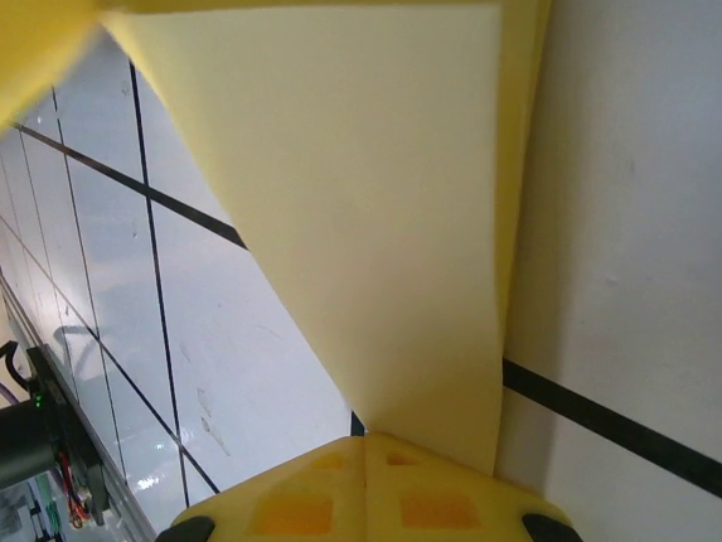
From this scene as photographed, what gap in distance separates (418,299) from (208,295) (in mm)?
84

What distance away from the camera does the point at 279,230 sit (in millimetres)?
90

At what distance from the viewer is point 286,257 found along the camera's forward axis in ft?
0.299

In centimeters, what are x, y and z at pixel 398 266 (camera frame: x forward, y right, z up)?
(7.1, 0.5, 0.1)

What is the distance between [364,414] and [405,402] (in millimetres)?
12

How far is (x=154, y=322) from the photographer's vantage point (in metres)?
0.179

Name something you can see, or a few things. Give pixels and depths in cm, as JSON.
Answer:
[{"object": "paper", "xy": [378, 199], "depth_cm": 6.9}]

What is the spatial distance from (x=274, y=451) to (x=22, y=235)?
360 mm

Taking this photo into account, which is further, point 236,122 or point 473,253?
point 236,122

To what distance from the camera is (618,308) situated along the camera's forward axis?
5.5 centimetres

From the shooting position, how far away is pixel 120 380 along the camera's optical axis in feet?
0.798

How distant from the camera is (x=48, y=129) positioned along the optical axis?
233 millimetres

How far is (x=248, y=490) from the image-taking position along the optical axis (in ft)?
0.230

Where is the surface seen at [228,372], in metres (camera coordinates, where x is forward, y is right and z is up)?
(0.140, -0.037, -0.029)

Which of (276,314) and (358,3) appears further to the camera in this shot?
(276,314)

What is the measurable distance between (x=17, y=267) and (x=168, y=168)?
414 mm

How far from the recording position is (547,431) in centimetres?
6.5

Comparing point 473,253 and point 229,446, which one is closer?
point 473,253
